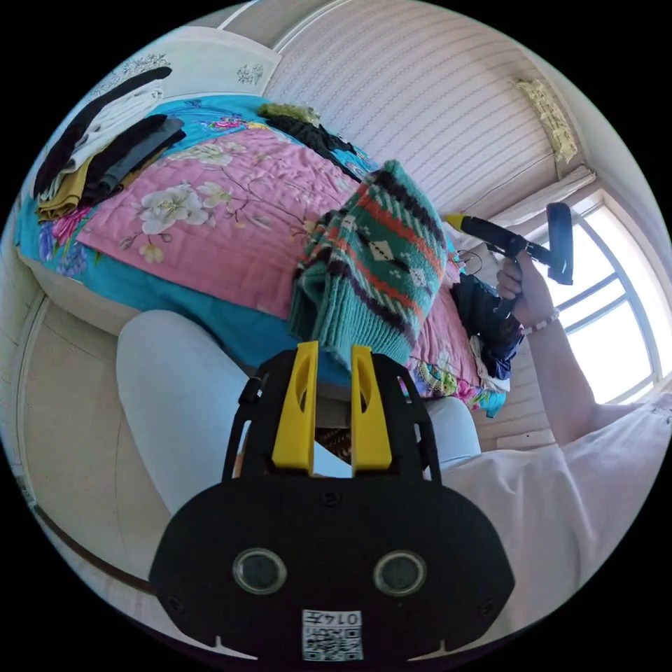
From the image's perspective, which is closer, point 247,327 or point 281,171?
point 247,327

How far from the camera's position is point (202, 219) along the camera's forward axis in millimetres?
244

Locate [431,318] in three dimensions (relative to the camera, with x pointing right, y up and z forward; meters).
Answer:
(0.300, 0.080, 0.593)

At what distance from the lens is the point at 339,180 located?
61.0cm

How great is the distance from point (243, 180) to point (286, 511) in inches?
21.17

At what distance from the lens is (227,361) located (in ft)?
0.85

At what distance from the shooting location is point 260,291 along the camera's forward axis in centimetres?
29.7

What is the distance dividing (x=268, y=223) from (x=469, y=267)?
2.49 meters

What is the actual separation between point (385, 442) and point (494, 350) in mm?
965

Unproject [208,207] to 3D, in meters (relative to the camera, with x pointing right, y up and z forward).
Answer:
(-0.230, 0.238, 0.252)

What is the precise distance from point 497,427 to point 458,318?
1.39m

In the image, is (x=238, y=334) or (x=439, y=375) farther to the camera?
(x=439, y=375)

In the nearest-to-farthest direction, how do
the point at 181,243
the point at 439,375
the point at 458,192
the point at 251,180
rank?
the point at 181,243 < the point at 251,180 < the point at 439,375 < the point at 458,192

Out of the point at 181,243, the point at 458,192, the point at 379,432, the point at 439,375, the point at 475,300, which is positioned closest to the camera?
the point at 379,432

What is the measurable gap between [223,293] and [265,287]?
0.07 metres

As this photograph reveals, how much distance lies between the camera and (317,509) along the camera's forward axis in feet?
0.14

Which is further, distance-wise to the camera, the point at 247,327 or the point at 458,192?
the point at 458,192

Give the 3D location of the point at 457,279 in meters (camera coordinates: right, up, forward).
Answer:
(0.781, 0.416, 1.121)

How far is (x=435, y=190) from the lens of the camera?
5.405 feet

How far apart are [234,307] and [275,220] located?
21.1cm

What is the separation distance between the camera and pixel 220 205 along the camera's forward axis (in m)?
0.27

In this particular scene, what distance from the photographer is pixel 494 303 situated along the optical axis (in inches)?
28.83

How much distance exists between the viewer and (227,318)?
27.5cm
